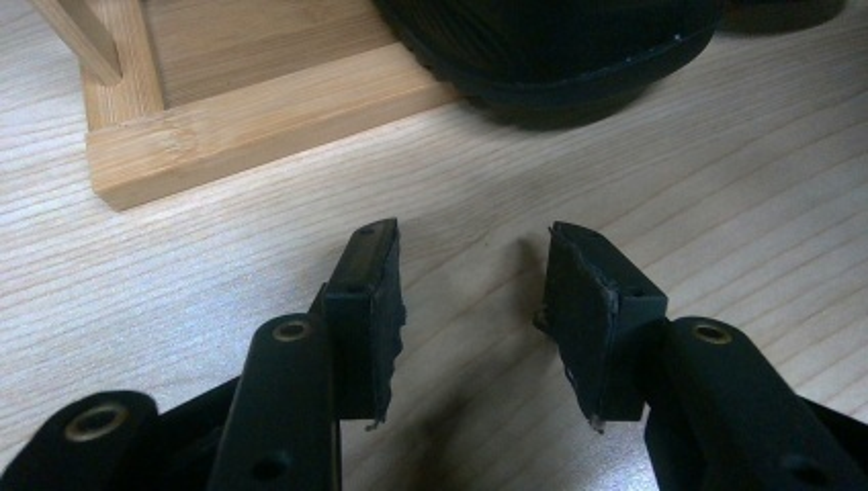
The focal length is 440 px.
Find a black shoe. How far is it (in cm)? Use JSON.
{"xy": [529, 54], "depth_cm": 9.9}
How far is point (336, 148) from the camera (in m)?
0.128
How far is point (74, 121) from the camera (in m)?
0.131
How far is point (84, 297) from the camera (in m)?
0.107
